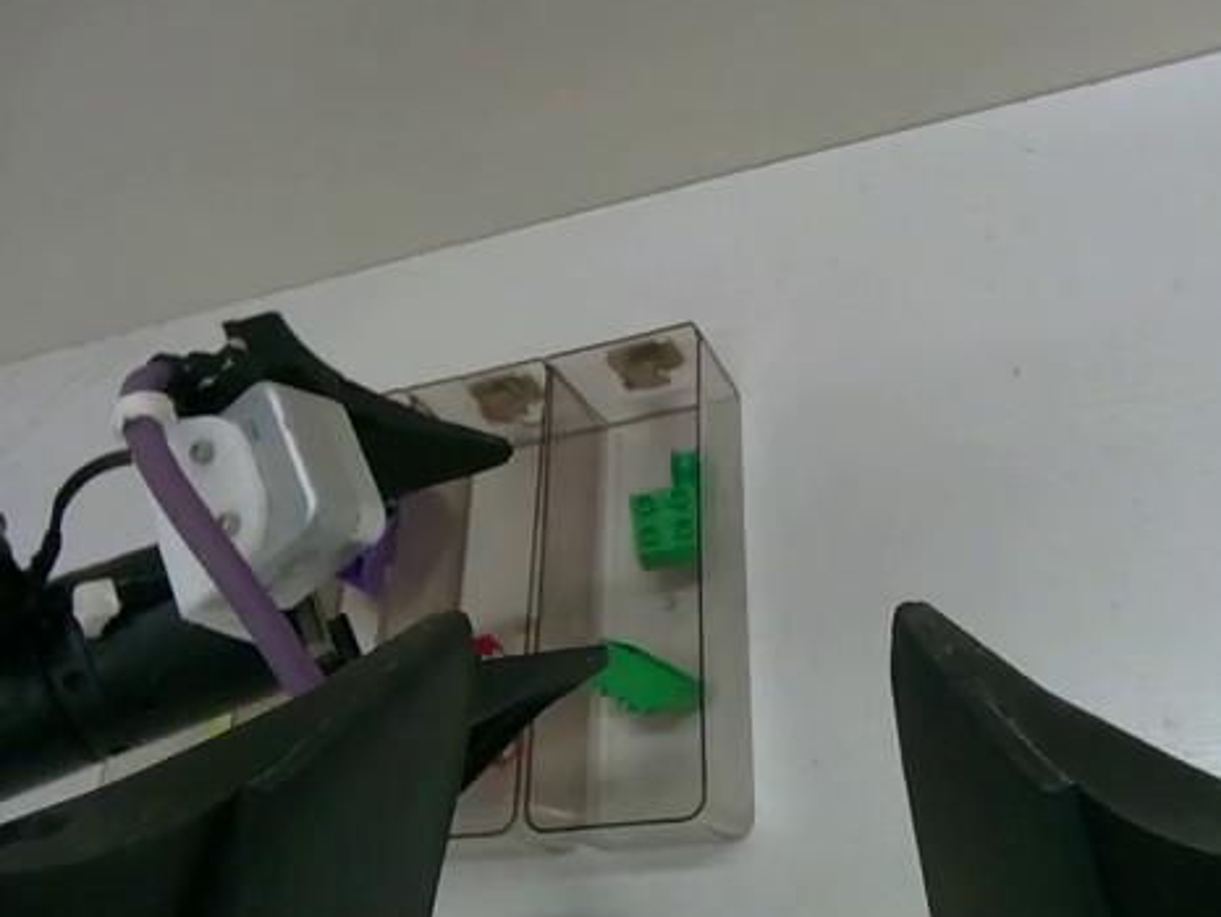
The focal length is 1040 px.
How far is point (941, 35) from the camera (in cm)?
51.7
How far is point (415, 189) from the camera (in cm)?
61.7
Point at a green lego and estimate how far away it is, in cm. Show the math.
Pixel: (664, 514)
Opposite edges: (632, 510), (698, 510)
Apparent size = 698 - 632 = 66 px
Physical size ≈ 3.1 cm
Depth = focal length · physical size / apparent size = 1040 · 3.1 / 66 = 48.8 cm
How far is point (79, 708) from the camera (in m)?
0.277
